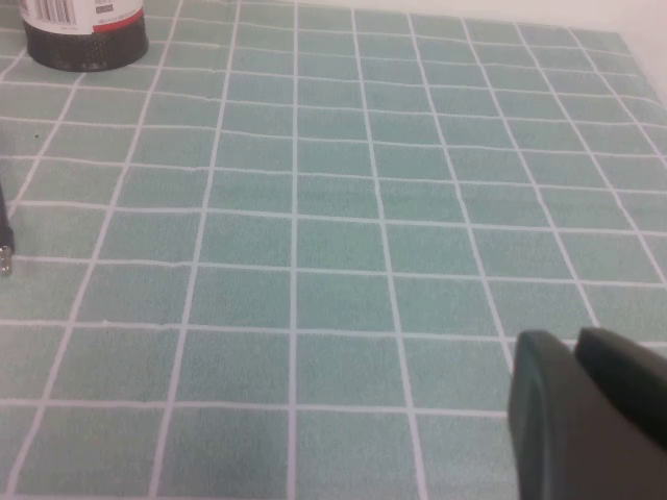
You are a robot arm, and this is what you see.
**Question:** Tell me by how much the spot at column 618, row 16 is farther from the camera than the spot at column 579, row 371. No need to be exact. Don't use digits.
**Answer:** Forty-eight centimetres

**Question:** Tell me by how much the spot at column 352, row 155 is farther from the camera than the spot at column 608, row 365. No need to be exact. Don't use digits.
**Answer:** Thirty centimetres

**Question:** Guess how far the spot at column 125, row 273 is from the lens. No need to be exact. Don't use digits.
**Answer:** Thirty-one centimetres

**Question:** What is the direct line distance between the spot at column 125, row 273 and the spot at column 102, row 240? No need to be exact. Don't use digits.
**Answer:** Three centimetres

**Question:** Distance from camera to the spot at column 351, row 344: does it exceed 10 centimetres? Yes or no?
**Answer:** Yes

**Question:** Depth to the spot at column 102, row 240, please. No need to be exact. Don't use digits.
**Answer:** Thirty-two centimetres

